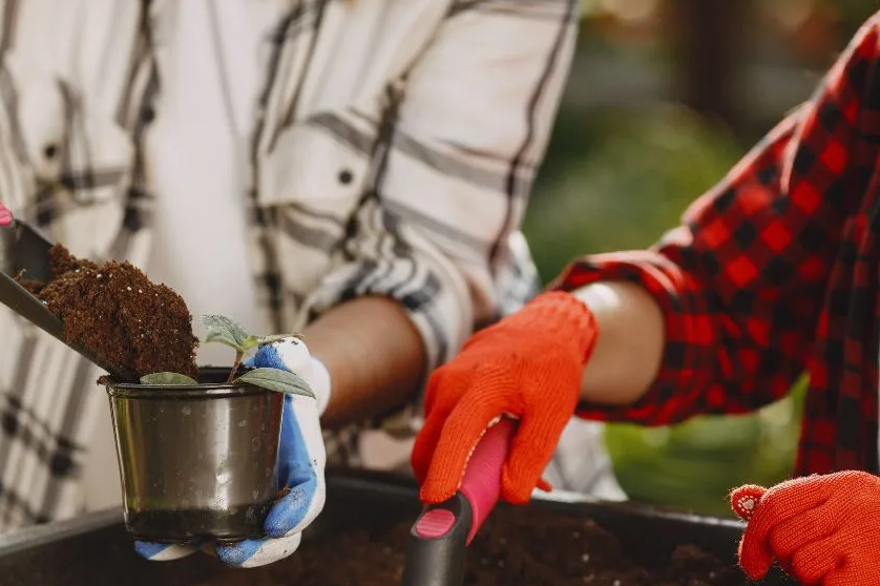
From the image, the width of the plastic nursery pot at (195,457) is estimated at 0.10 m.
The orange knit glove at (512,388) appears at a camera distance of 1.31 m.
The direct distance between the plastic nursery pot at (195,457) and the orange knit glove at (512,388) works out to 0.25 m.
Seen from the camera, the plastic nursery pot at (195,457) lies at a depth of 1.16 m.
